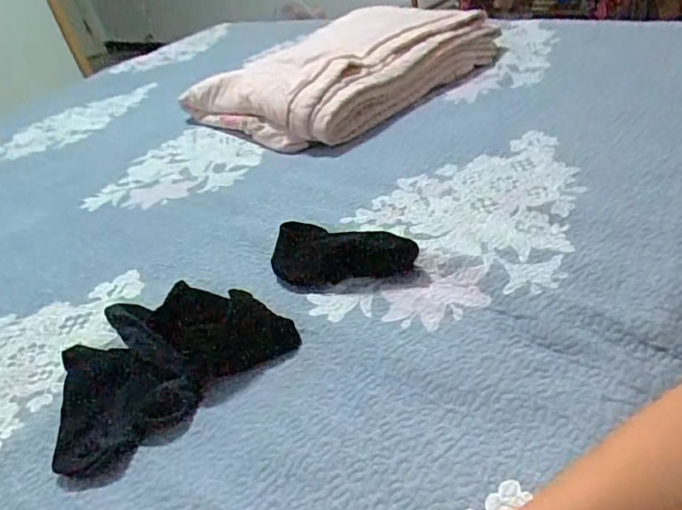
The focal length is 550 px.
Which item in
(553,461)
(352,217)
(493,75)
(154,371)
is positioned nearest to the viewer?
(553,461)

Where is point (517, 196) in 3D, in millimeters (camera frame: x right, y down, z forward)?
(206, -69, 642)

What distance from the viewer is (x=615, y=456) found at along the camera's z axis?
1.079 ft

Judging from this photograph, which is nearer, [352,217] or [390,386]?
[390,386]

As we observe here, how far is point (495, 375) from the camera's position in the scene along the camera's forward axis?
457 millimetres

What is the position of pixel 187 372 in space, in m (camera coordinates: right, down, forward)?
(-0.141, 0.108, 0.505)

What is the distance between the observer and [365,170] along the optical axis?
2.439 ft

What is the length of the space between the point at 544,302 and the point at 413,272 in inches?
5.35

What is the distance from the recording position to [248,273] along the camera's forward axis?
63.4 cm

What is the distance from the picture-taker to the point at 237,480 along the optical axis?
0.427m

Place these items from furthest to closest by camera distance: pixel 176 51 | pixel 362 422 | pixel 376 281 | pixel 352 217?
pixel 176 51, pixel 352 217, pixel 376 281, pixel 362 422

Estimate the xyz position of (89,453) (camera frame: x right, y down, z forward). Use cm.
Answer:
(-21.0, 16.6, 45.9)

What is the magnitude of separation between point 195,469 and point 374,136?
21.11 inches

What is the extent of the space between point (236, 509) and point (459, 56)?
75.7 cm

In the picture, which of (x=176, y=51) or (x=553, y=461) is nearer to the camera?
(x=553, y=461)

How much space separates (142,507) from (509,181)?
1.695 ft

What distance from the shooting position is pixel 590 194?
24.35 inches

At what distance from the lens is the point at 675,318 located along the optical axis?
0.468 meters

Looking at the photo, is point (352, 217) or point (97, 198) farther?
point (97, 198)

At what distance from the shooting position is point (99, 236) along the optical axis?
73.4 centimetres

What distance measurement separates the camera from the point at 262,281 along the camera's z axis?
61.9 centimetres

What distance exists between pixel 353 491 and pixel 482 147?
0.504 m

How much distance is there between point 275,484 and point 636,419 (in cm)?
25.6
